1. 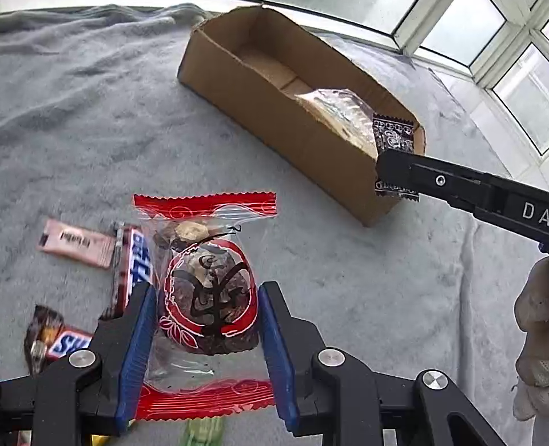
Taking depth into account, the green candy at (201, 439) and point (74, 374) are 14.2 centimeters apart.
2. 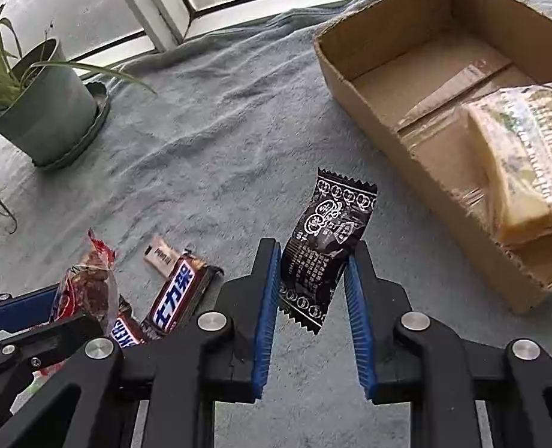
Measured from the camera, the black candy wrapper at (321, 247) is 11.6 centimeters away.
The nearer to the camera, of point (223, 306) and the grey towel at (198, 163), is point (223, 306).
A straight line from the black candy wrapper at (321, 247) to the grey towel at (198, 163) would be 24.1 centimeters long.
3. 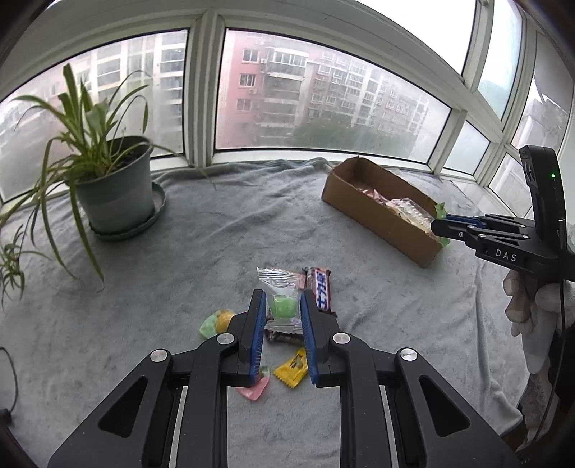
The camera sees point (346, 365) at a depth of 6.6 centimeters.
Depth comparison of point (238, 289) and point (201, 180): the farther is point (201, 180).
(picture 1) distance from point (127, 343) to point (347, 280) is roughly 23.4 centimeters
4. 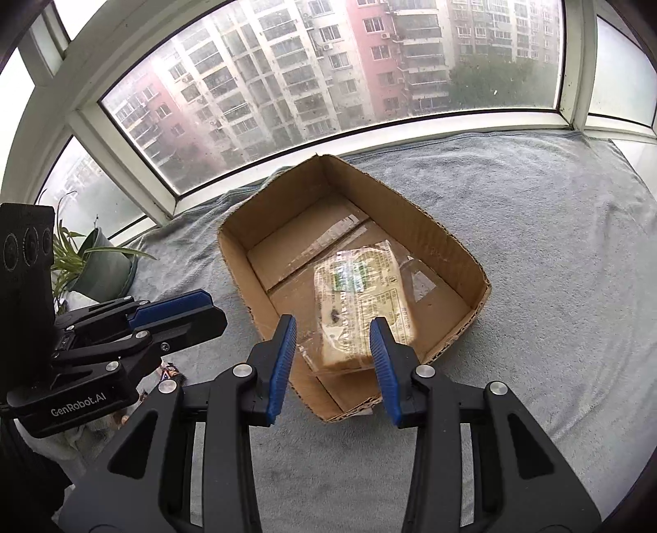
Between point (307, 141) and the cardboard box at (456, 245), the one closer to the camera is the cardboard box at (456, 245).
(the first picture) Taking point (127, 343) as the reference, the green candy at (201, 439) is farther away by 9.3 centimeters.
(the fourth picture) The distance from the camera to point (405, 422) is 6.4 centimeters.
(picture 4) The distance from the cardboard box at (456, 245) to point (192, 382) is 32.0 centimeters.
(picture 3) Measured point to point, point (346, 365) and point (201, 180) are 41.3 centimeters apart.
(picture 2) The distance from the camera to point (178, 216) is 31.2 centimeters.
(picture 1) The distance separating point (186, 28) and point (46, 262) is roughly 34.1 centimeters.
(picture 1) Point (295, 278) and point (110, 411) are 21.2 centimeters apart.
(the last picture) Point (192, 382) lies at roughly 24.9 centimeters from the camera.
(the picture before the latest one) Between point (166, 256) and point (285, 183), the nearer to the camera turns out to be point (166, 256).
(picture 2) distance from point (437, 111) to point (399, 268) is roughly 13.2 centimeters
